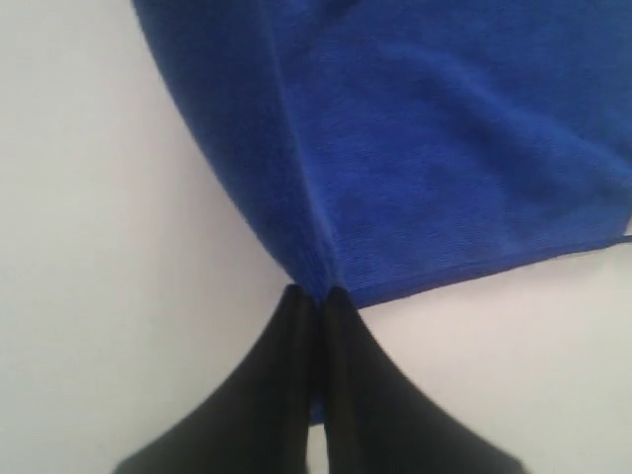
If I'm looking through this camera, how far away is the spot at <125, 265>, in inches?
The camera is 7.9 in from the spot at <125, 265>.
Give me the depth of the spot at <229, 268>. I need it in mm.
Depth: 213 mm.
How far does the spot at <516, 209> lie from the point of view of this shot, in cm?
24.4 cm, roughly.
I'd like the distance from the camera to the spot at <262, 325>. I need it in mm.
Roughly 219 mm from the viewpoint.
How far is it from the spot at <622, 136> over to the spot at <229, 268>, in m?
Just about 0.212 m.
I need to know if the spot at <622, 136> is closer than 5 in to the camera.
no
